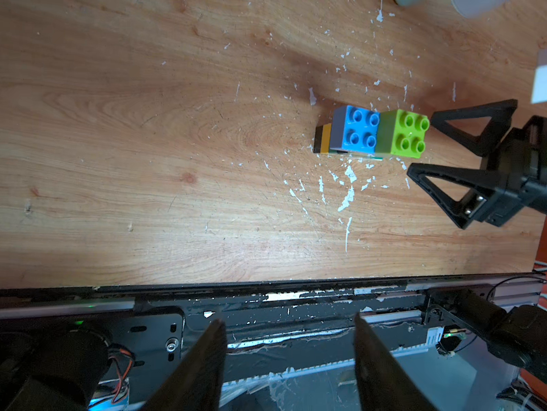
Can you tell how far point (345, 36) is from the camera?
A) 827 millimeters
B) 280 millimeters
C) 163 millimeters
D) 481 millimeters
B)
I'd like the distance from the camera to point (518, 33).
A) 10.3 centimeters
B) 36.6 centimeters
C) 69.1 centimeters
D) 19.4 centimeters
B)
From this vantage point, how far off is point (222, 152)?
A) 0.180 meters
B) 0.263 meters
B)
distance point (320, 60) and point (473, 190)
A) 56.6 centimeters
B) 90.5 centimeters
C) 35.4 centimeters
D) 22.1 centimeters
D)
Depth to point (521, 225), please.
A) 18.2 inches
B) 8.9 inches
A)
